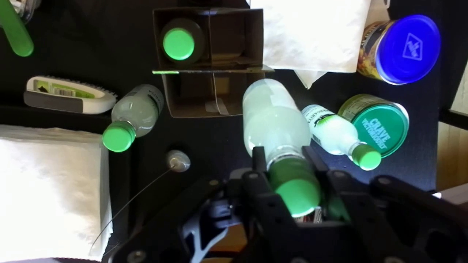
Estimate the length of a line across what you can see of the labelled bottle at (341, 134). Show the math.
Physical size: about 4.8 cm
Endpoints: (331, 154), (349, 121)
Size in the image = sqrt((349 - 331)^2 + (154 - 121)^2) = 38 px
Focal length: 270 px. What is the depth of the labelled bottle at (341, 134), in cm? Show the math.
Depth = focal length * physical size / size in the image = 270 * 4.8 / 38 = 34.1 cm
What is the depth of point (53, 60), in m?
0.367
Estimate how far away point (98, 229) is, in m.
0.358
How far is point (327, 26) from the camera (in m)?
0.390
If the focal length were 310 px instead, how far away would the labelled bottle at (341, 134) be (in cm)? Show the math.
Depth = focal length * physical size / size in the image = 310 * 4.8 / 38 = 39.2 cm
